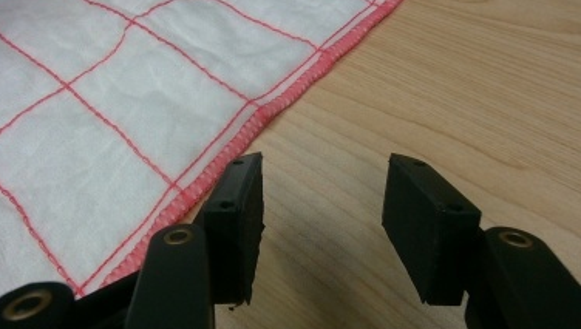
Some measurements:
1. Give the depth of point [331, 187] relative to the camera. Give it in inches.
Around 5.0 in.
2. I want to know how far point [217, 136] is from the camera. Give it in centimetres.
Around 14.2 cm.
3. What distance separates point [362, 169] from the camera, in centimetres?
The camera is 13.1 cm from point [362, 169].
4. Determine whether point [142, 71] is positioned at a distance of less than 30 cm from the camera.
yes
